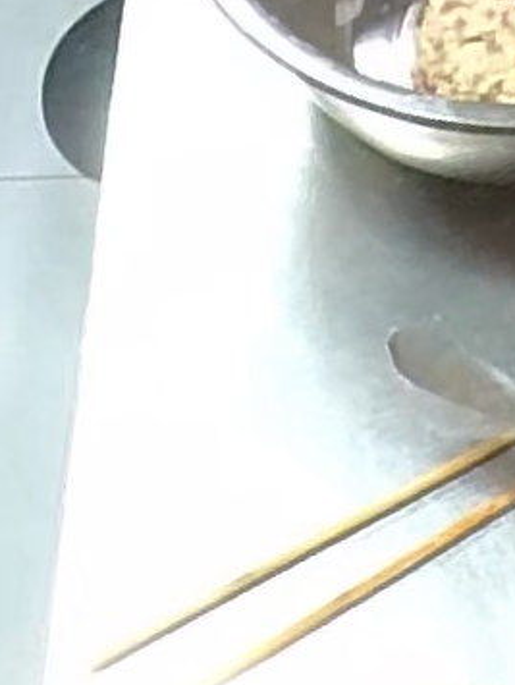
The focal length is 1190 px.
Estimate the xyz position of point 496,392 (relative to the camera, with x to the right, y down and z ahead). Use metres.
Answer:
(0.079, 0.017, 0.389)

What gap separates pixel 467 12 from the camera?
1.655 ft

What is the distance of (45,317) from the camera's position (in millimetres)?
1499

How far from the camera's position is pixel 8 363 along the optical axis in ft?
4.933

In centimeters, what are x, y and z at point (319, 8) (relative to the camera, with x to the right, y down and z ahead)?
(3.0, -16.3, 57.0)

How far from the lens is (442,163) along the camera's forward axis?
49.6 cm

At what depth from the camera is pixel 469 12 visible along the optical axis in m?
0.504

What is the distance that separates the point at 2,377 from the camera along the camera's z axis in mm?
1501

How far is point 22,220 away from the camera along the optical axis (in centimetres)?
151.6

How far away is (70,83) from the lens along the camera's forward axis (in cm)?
153.3

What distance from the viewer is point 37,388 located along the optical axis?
1495 millimetres
